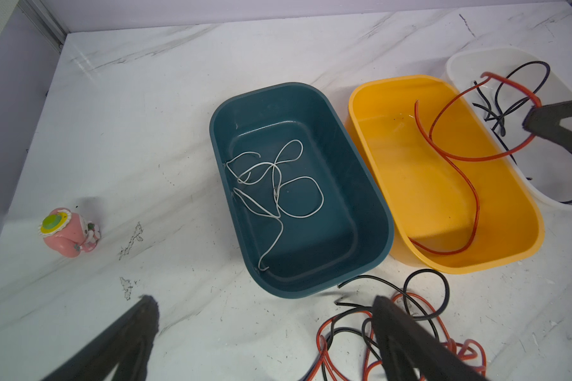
What's the distance between the gripper's fingertips and the teal bin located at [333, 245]?
=> 20.5 cm in a straight line.
my fingertips and the pink figurine: how far apart?
=> Around 26.2 cm to the pink figurine.
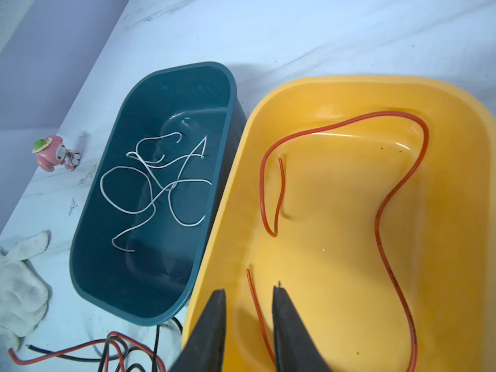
What's the distance between the gripper's fingertips and the white glove?
=> 42.4 cm in a straight line.
my fingertips and the small pink toy: how far apart?
=> Around 41.3 cm to the small pink toy.
